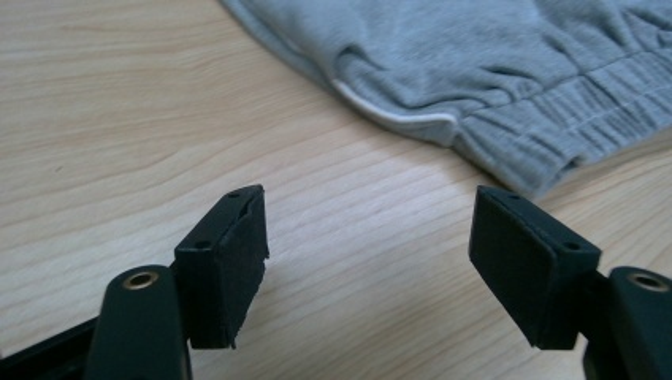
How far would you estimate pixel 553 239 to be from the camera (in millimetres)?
69

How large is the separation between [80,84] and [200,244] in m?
0.13

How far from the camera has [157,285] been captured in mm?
63

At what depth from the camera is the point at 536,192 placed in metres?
0.14

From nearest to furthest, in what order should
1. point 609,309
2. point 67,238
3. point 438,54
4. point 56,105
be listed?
1. point 609,309
2. point 67,238
3. point 56,105
4. point 438,54

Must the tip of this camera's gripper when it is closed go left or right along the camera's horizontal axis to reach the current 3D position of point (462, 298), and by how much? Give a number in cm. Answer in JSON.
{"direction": "right", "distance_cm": 3.4}

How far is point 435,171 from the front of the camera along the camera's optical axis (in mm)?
147

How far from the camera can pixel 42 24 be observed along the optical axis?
0.553ft

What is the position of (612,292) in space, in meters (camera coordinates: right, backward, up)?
(0.049, -0.061, -0.018)

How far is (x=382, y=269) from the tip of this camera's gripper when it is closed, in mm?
23

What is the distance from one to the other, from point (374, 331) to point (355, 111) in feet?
0.32

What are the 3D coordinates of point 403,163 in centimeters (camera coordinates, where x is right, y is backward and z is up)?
(2.9, -14.8, 1.1)

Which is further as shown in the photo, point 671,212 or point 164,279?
point 671,212

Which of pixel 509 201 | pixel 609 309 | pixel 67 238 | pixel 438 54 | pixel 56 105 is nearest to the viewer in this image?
pixel 609 309

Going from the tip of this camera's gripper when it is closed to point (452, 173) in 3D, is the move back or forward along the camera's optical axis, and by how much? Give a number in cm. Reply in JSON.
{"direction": "forward", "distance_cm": 3.4}

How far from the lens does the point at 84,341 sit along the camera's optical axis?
61 millimetres

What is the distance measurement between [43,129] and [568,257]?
18.1 centimetres

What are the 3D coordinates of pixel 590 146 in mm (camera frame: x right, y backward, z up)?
(114, -153, 20)

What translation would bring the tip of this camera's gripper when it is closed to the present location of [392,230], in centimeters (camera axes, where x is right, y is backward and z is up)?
(1.2, -1.6, -0.8)

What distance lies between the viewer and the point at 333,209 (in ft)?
0.43

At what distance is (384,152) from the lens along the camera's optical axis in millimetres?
150

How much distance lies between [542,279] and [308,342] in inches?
2.71

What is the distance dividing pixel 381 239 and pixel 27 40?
0.19 m

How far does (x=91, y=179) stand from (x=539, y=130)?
18.3cm

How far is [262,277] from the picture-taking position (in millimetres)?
107

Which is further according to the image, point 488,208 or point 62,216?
point 62,216

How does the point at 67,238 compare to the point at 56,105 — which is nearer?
the point at 67,238
